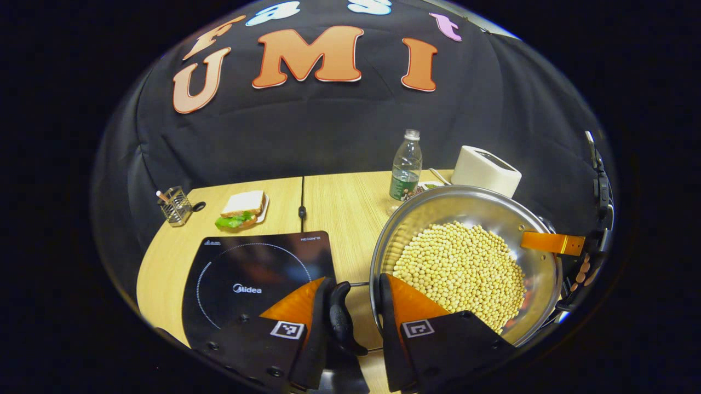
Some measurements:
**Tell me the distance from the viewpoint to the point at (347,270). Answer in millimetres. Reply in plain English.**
I'd estimate 289 mm.

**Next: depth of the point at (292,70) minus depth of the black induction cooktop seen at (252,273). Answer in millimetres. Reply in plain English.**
173 mm more distance.

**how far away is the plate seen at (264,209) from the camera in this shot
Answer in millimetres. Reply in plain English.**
That's 422 mm.

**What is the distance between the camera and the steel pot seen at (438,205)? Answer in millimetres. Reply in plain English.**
I'd estimate 230 mm.

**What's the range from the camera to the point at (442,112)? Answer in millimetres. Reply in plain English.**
Around 511 mm.

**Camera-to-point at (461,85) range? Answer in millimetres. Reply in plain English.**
413 mm, roughly.

